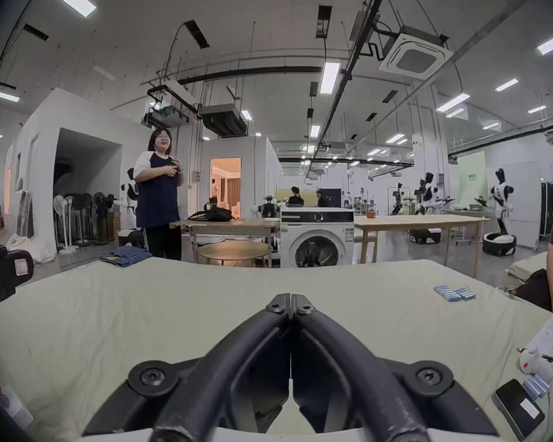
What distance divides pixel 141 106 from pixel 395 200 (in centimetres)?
900.7

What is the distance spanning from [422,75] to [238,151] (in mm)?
5666

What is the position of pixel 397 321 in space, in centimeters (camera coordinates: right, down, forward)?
(34.2, 30.1, 46.3)

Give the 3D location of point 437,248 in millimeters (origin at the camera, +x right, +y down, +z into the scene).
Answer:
(3249, 622, 3148)

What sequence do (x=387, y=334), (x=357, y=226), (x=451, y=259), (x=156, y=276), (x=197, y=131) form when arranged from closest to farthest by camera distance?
(x=387, y=334) < (x=156, y=276) < (x=357, y=226) < (x=451, y=259) < (x=197, y=131)

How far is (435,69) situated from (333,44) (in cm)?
262.9

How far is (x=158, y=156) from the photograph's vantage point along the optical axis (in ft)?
5.252

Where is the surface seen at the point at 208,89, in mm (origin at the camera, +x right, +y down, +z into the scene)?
(-2408, -4443, 5593)

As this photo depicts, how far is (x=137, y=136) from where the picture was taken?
14.082 ft

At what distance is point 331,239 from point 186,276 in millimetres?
1078

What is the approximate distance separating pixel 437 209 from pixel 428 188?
0.489 m

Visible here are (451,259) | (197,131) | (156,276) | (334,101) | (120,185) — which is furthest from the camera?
(197,131)

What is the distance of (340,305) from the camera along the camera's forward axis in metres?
0.609

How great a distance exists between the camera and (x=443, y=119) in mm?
4805

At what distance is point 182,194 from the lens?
19.106ft

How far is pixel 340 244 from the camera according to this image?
151.5cm

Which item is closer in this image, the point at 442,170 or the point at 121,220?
the point at 121,220

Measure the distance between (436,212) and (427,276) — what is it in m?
3.759

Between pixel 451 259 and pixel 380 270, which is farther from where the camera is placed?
pixel 451 259

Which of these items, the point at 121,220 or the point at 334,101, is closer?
the point at 121,220

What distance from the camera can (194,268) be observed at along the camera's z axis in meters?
0.989

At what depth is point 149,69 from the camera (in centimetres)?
398.4

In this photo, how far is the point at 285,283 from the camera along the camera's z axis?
0.831 m
